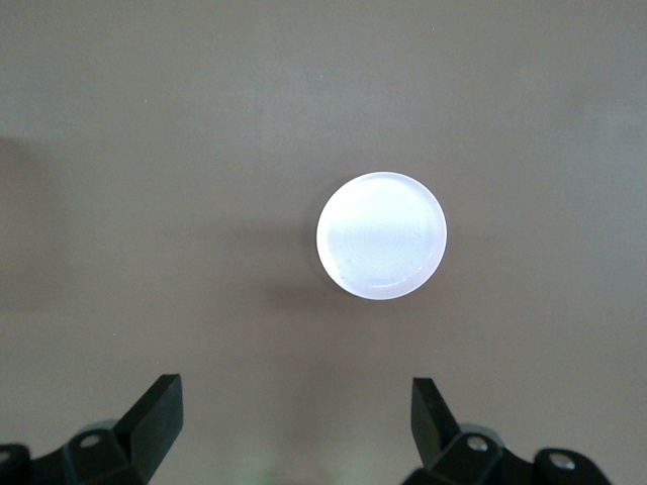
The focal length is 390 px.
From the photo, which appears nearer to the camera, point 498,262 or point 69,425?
point 498,262

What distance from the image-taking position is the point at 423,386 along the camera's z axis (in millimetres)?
140

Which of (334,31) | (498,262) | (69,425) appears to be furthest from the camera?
(69,425)

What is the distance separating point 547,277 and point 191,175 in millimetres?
548

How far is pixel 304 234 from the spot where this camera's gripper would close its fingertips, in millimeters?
414

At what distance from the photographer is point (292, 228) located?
56.8 cm

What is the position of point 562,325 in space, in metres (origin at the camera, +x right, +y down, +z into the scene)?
(0.371, 0.128, 0.608)

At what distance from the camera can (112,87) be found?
1.721 ft

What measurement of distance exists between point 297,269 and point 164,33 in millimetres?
366

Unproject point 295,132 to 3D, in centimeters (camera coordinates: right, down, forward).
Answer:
(-4.2, -15.4, 54.1)

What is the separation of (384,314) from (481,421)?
252 mm

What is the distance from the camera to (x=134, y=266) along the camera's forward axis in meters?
0.575

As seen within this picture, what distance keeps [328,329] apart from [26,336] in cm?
46.3

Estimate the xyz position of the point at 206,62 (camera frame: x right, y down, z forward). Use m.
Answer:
(-0.160, -0.244, 0.520)

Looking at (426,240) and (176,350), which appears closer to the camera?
(426,240)

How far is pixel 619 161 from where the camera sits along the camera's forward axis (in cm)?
55.8

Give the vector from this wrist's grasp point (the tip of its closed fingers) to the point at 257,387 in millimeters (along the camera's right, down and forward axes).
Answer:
(-98, 168, 455)

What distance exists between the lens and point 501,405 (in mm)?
634

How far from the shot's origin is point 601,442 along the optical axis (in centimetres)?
65.1

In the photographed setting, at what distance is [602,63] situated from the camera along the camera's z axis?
530 mm

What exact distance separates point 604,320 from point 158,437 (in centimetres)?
69.0

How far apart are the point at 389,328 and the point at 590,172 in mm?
372

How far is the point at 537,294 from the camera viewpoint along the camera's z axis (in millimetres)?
597

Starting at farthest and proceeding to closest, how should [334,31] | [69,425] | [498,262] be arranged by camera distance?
1. [69,425]
2. [498,262]
3. [334,31]

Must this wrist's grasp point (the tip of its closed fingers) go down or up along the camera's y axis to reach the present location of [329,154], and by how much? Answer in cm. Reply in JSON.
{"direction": "up", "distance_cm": 18.6}

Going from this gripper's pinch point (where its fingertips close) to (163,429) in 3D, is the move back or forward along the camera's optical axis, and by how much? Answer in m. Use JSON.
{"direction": "back", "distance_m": 0.030}
